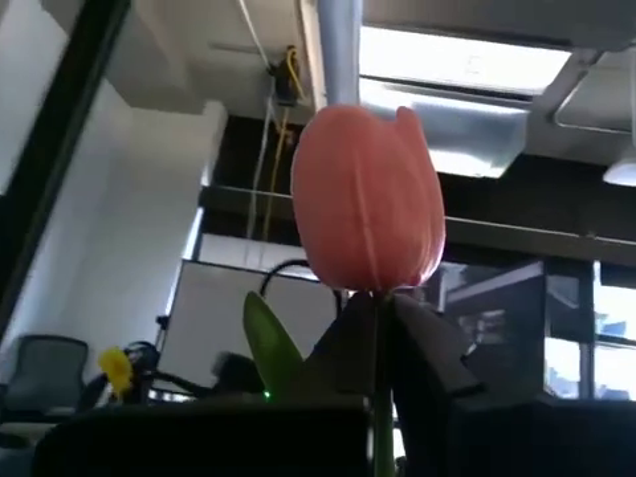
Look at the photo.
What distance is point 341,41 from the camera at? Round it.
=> 1.6 meters
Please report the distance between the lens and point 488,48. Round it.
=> 2.0 meters
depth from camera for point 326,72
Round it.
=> 1.7 meters
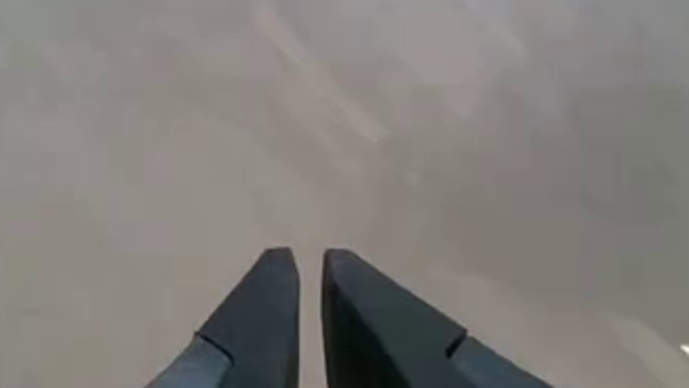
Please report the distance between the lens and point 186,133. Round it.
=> 0.2 meters
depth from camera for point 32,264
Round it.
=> 0.2 meters
